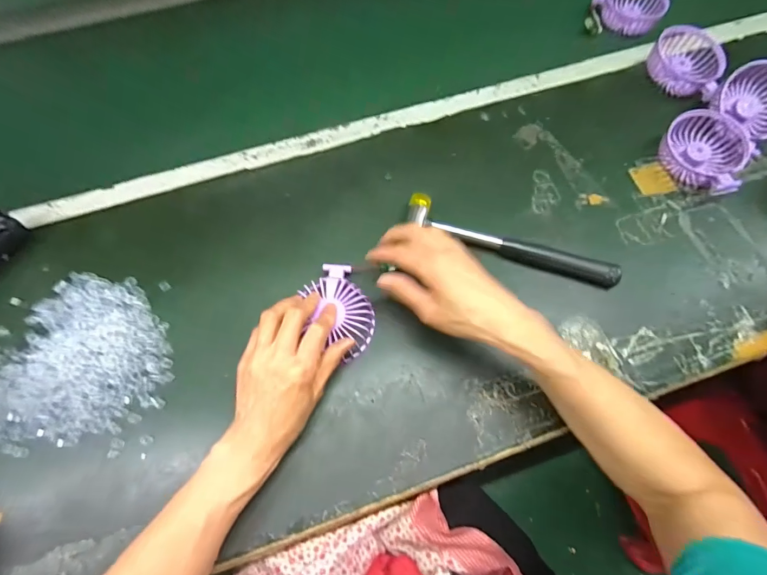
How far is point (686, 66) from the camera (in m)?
0.514
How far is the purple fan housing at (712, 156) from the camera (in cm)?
47.8
